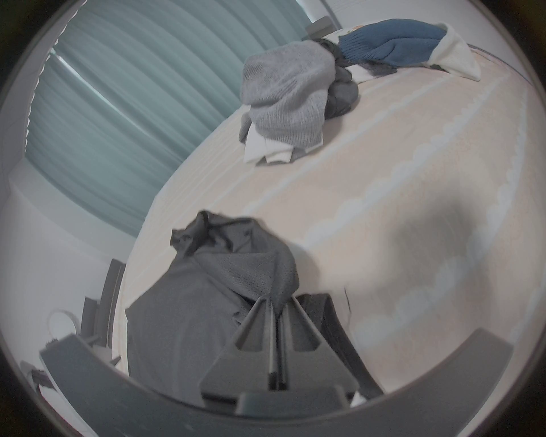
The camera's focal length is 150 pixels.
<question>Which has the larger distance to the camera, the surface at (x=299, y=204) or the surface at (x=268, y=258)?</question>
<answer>The surface at (x=299, y=204) is deeper.</answer>
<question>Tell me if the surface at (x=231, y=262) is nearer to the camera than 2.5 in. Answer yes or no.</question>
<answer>no</answer>
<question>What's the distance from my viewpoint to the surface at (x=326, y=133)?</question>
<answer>Its depth is about 6.5 in.</answer>
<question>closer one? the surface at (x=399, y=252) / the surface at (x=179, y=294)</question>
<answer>Should be the surface at (x=399, y=252).</answer>
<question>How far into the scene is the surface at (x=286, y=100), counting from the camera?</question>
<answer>About 4.7 in from the camera.</answer>
